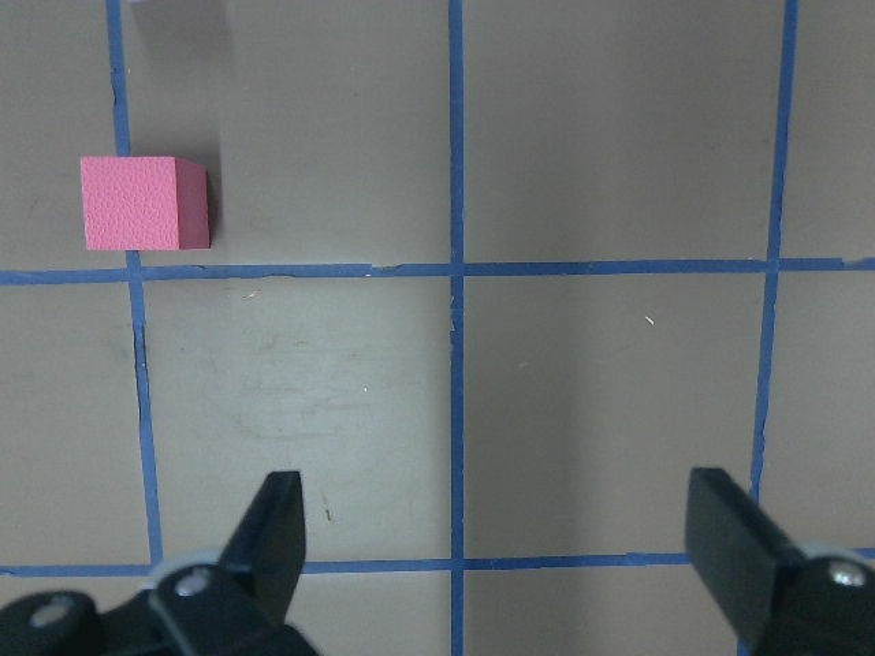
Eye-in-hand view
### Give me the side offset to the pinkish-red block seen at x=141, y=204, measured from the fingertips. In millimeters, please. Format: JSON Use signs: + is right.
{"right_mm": -214}

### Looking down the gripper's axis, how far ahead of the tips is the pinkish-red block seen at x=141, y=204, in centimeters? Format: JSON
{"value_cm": 26.4}

